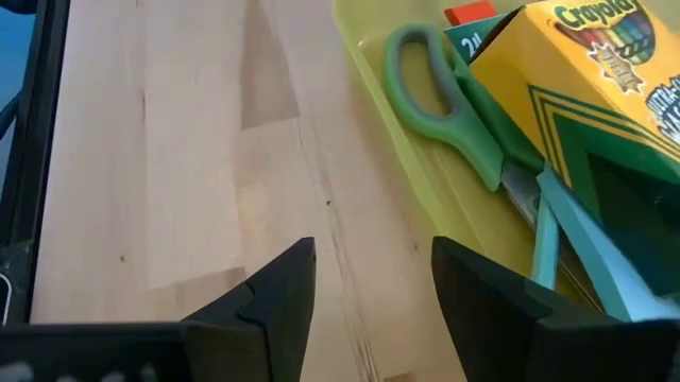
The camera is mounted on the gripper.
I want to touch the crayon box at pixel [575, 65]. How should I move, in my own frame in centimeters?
right 5.9 cm / up 5.5 cm / forward 1.6 cm
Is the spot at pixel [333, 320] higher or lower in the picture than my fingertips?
lower
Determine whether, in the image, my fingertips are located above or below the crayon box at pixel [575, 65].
below
